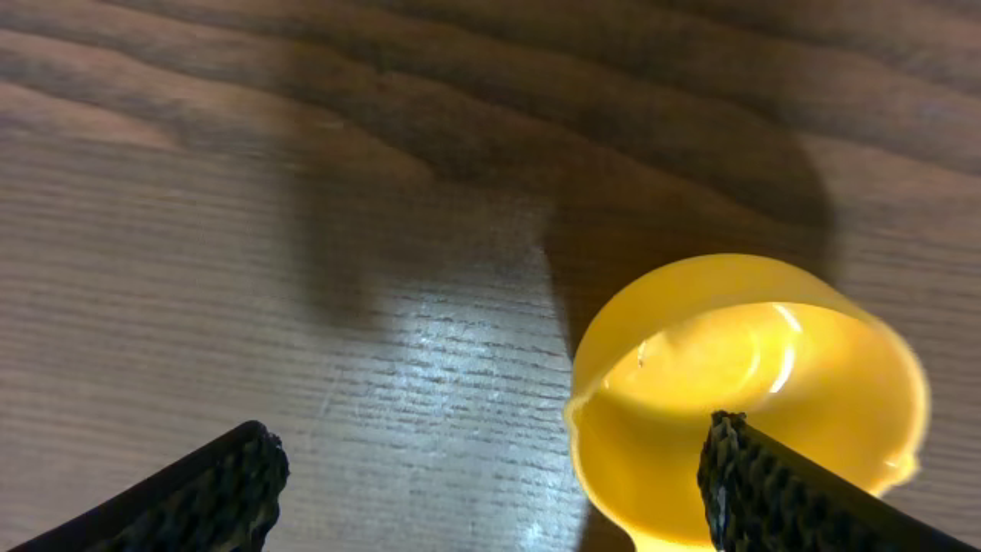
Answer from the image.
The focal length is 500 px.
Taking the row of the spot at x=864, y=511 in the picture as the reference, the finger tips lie above it.
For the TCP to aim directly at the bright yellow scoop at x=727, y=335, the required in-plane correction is 5.5 centimetres right and 0.9 centimetres up.
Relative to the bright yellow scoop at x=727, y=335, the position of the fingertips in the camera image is lower.
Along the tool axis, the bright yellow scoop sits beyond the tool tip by 2.8 centimetres.
